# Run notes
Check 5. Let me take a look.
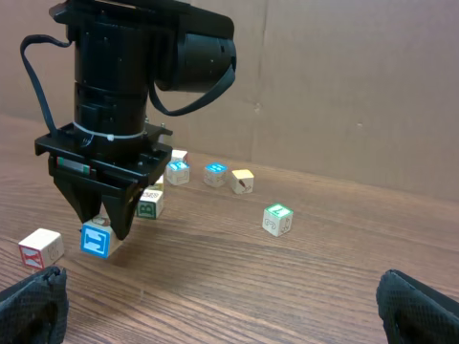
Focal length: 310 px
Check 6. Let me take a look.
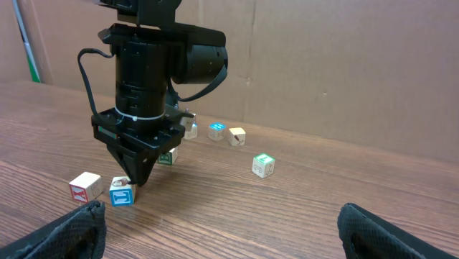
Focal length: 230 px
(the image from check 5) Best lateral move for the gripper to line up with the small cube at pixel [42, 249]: left.
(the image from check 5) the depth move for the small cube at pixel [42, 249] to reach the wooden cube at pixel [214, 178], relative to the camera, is farther
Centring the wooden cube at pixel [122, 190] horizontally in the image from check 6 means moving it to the right.
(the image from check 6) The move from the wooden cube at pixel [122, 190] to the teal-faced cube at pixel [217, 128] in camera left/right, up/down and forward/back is 0.128m right, 0.088m up and 0.203m forward.
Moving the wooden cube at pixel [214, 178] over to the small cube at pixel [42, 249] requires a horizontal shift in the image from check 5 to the left.
